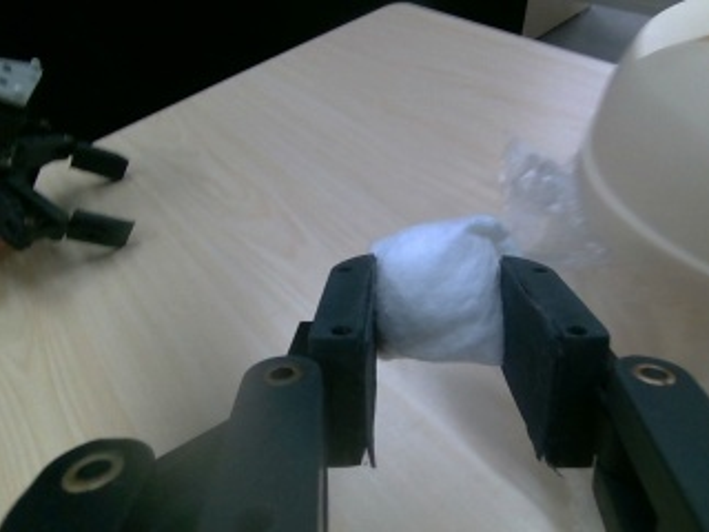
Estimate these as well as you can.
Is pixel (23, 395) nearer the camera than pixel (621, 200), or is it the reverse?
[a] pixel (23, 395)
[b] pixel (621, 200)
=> [b] pixel (621, 200)
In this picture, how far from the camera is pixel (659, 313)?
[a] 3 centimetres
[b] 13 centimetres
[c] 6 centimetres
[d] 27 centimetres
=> [b] 13 centimetres
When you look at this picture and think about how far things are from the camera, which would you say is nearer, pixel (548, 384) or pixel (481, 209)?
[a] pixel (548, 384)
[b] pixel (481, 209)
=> [a] pixel (548, 384)
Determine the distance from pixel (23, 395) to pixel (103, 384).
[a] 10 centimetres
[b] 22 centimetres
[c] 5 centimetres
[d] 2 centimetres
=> [c] 5 centimetres
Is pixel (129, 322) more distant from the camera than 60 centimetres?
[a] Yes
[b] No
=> [b] No
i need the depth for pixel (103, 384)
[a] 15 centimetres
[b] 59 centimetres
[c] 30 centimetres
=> [c] 30 centimetres
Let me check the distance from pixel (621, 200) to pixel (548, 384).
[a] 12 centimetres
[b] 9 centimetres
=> [b] 9 centimetres
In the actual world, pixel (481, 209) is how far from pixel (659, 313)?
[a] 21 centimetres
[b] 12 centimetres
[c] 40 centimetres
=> [a] 21 centimetres
